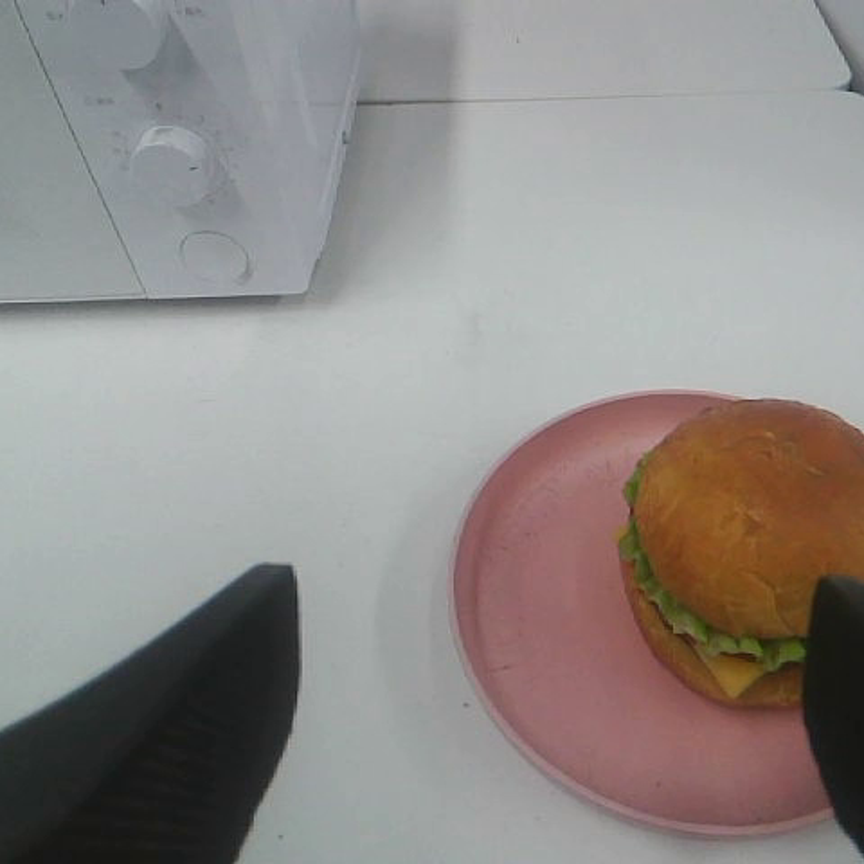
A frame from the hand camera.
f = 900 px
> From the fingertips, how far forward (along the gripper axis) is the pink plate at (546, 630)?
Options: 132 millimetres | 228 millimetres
228 millimetres
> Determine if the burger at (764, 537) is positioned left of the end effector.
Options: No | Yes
No
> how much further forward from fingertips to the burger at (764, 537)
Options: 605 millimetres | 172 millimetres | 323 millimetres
172 millimetres
